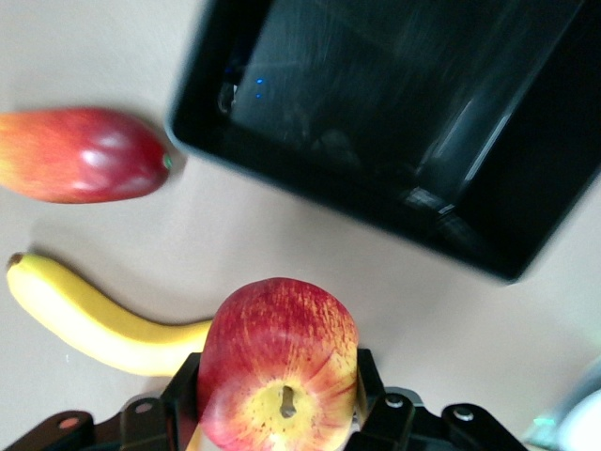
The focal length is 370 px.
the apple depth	12.4 cm
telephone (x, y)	Not in view
